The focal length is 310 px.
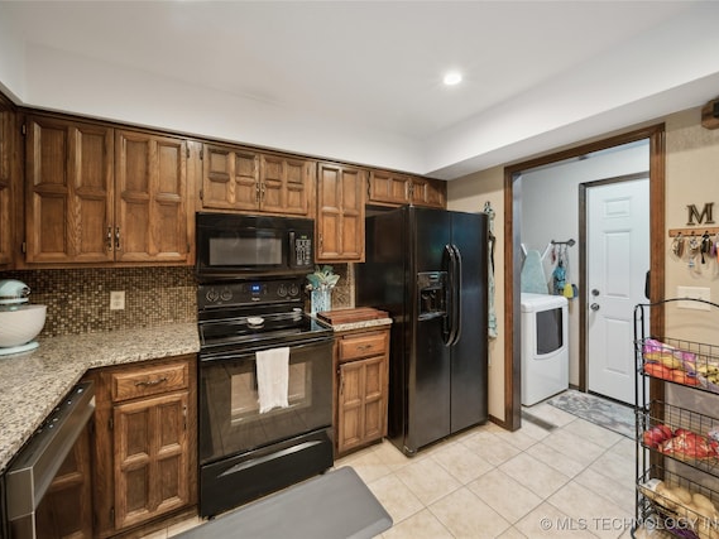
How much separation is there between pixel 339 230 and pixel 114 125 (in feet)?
5.05

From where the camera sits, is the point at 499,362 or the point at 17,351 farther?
the point at 499,362

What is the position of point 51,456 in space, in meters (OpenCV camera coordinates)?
(-1.06, 0.64, 1.10)

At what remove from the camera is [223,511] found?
73.2 inches

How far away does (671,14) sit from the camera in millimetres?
1423

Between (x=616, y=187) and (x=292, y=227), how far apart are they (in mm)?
3178

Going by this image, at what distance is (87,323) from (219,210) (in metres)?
1.09

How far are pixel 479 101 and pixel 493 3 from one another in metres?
0.89

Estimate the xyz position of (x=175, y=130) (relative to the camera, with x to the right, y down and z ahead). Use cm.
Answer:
(-114, -86, 197)

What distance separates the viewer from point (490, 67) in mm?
1820

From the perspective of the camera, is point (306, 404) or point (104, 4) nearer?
point (104, 4)

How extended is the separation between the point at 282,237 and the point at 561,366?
3137 millimetres

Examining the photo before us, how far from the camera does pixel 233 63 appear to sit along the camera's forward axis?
183 centimetres

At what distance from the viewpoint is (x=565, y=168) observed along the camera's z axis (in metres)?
3.41

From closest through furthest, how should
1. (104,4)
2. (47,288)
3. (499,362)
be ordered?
(104,4), (47,288), (499,362)

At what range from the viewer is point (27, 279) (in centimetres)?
193

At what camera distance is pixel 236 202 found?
7.18ft

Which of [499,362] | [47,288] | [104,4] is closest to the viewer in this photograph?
[104,4]

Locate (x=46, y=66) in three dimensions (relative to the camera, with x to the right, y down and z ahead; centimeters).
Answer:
(-164, -107, 168)

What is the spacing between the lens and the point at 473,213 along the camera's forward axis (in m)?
2.61

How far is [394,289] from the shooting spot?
245 cm

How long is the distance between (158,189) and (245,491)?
1.90 metres

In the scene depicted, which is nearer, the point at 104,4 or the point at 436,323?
the point at 104,4
